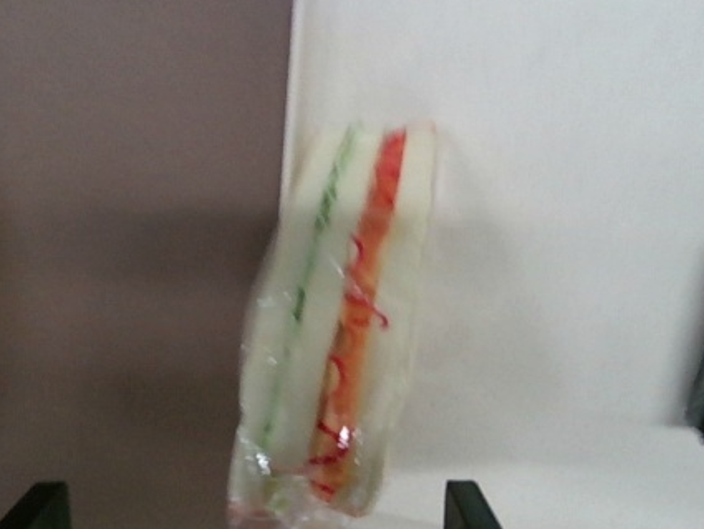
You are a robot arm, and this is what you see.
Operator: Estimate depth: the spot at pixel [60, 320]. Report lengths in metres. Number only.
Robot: 0.308
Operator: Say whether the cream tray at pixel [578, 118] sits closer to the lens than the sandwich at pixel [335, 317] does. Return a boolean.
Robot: False
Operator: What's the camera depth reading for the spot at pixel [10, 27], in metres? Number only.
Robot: 0.279
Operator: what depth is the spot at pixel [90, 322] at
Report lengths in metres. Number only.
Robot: 0.305
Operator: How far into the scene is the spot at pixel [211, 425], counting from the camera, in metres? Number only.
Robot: 0.305
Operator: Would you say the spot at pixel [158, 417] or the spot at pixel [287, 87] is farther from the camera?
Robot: spot at pixel [158, 417]
